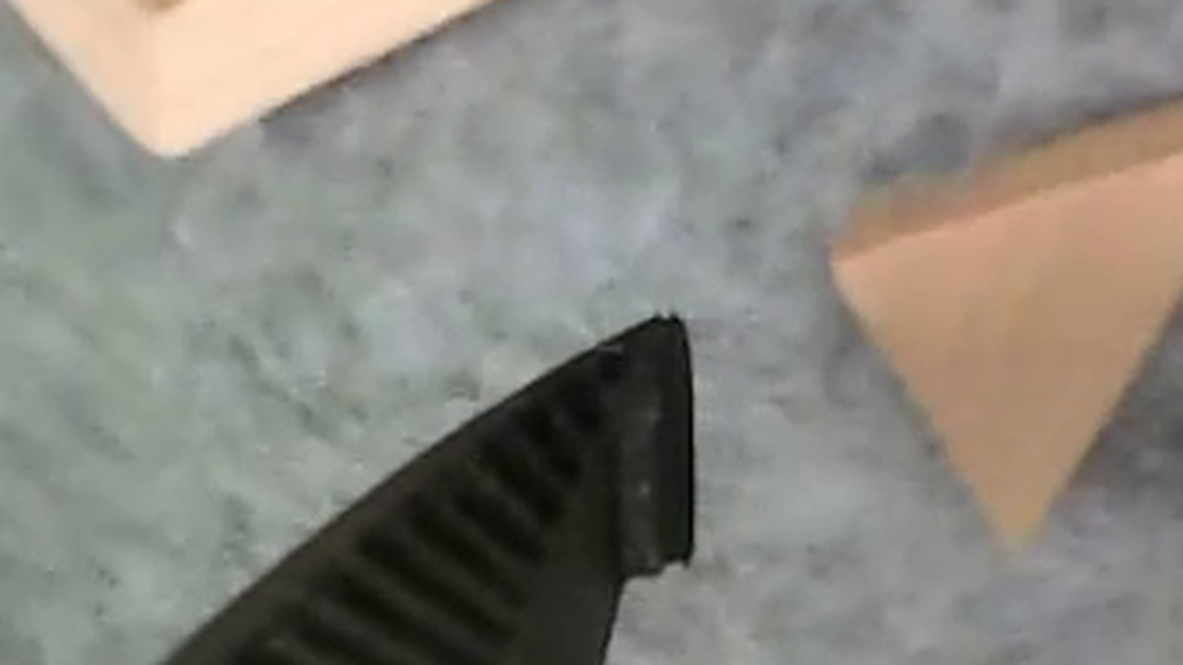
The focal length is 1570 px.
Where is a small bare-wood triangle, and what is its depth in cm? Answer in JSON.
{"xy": [1062, 292], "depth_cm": 12.0}
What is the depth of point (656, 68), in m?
0.12
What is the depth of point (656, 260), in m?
0.13
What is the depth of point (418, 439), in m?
0.15
